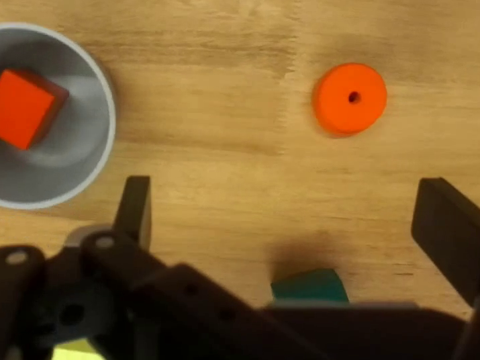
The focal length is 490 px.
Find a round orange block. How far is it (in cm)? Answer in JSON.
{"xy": [352, 107], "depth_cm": 26.5}
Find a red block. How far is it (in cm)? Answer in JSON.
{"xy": [16, 107], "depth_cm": 24.4}
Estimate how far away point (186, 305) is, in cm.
8.6
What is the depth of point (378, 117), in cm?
28.6
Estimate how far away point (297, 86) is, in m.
0.28
